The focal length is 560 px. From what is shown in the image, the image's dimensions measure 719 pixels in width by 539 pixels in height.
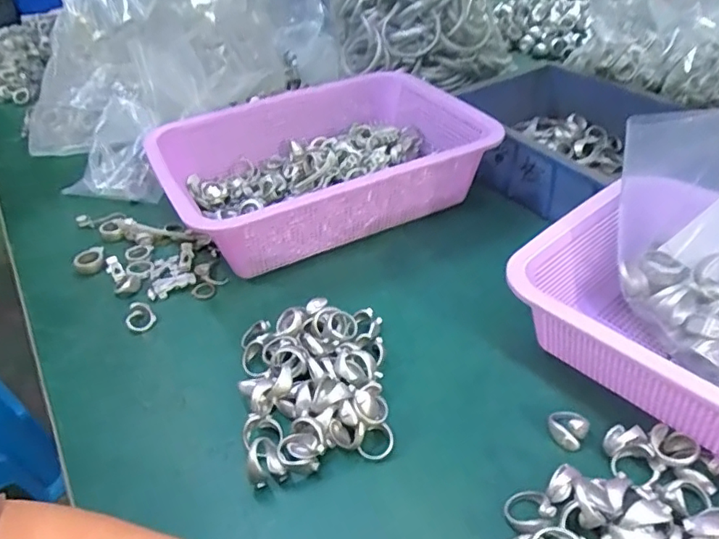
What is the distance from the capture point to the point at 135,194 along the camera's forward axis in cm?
61.2

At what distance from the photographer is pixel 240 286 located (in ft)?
1.596

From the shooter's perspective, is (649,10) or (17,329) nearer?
(649,10)

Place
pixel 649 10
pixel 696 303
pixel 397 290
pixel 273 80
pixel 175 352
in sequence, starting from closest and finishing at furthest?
pixel 696 303, pixel 175 352, pixel 397 290, pixel 649 10, pixel 273 80

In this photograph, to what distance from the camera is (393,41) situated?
69.2cm

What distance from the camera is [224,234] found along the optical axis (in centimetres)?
42.5

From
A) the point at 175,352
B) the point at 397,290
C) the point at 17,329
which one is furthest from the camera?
the point at 17,329

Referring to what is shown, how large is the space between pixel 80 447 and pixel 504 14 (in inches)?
34.73

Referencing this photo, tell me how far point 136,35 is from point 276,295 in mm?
387

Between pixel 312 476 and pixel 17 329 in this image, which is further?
pixel 17 329

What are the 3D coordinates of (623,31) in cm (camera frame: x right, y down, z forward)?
(28.9, -26.1, 61.5)

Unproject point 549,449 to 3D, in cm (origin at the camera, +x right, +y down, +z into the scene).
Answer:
(11.7, 11.1, 34.5)

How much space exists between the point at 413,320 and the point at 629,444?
179 mm

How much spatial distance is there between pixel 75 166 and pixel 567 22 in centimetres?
75.3

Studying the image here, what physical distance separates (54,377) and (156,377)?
8.1 cm

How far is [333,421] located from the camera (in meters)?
0.357

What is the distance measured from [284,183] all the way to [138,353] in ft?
0.723

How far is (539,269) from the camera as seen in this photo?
390 millimetres

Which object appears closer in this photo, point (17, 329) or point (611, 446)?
point (611, 446)

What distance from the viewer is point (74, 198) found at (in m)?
0.626

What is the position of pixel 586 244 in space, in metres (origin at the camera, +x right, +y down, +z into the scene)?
(0.171, -0.019, 0.423)

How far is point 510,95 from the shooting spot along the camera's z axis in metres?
0.648

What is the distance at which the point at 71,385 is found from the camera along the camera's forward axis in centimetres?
42.3
